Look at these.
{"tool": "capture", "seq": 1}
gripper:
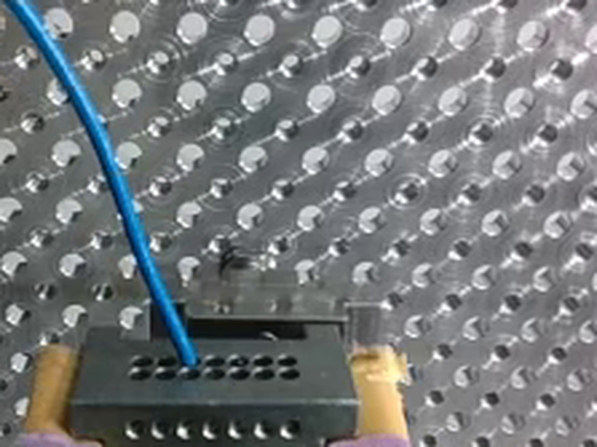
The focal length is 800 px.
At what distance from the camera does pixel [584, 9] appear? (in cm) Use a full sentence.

From the look of it, pixel [584, 9] is 24.9 cm from the camera.

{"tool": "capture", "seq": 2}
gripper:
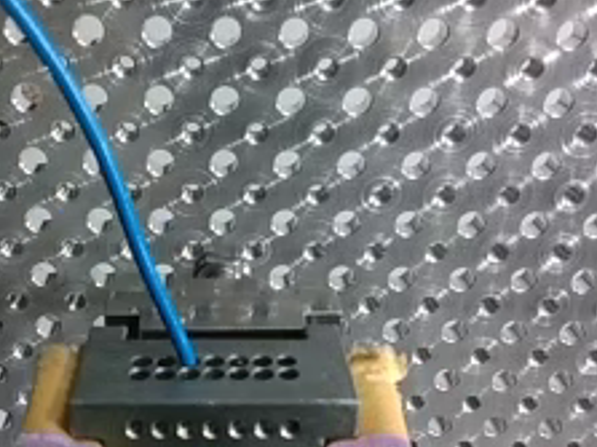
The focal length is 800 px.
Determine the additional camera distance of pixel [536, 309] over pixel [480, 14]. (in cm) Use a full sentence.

From the camera, pixel [536, 309] is more distant than pixel [480, 14] by 4.2 cm.

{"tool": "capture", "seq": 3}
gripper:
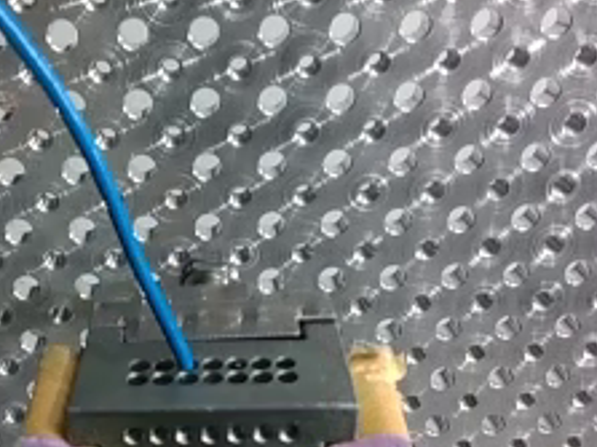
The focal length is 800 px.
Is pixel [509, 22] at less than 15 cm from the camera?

No

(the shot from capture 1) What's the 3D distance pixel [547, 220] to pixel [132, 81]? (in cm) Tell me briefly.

The distance separating pixel [547, 220] and pixel [132, 81] is roughly 14.3 cm.

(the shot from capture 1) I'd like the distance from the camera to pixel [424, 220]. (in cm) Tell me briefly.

Measured from the camera, pixel [424, 220] is 27.5 cm away.

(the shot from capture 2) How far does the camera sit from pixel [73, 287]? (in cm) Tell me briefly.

The distance from the camera to pixel [73, 287] is 26.4 cm.

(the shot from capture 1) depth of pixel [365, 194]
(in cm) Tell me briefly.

Measured from the camera, pixel [365, 194] is 26.5 cm away.

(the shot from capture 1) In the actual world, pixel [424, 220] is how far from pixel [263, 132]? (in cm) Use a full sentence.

A string stretched from pixel [424, 220] to pixel [263, 132] would measure 6.3 cm.

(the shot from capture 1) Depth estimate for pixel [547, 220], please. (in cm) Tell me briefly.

The distance from the camera to pixel [547, 220] is 27.8 cm.

